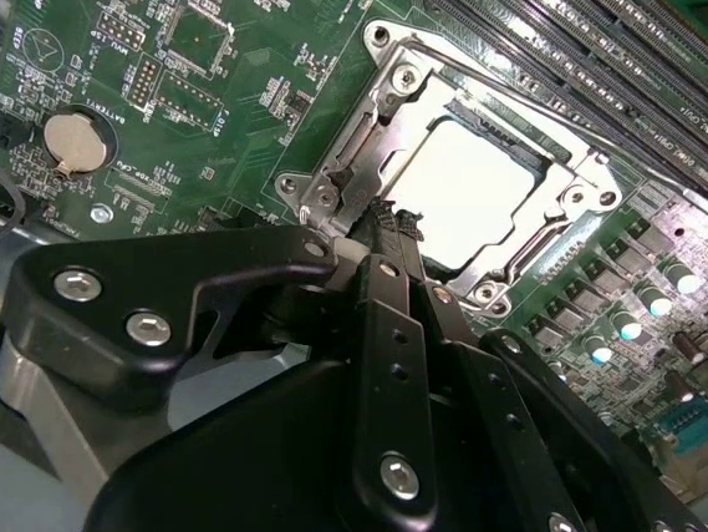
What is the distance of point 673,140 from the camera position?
156 mm

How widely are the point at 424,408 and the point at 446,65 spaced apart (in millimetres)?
105

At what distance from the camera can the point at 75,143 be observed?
157mm

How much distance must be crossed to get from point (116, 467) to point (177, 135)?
0.407 ft

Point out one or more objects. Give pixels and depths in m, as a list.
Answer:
- cpu cover (382, 110): 0.151 m
- coin battery (80, 140): 0.156 m

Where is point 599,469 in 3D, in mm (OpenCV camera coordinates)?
(45, 38, 91)

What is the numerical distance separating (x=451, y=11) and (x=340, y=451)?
124mm

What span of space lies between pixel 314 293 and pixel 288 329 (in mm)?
10

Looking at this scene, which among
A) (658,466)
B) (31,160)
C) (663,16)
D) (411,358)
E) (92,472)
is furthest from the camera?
(658,466)

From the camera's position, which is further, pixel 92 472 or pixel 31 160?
pixel 31 160

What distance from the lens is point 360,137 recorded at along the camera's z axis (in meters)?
0.15

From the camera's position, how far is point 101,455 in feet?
0.20

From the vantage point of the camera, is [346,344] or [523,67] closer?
[346,344]

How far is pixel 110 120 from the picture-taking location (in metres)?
0.16

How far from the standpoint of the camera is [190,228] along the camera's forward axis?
179mm

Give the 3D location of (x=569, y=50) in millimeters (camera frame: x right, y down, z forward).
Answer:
(62, -62, 142)

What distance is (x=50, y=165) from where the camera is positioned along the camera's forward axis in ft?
0.55

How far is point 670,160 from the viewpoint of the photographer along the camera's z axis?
0.16 metres
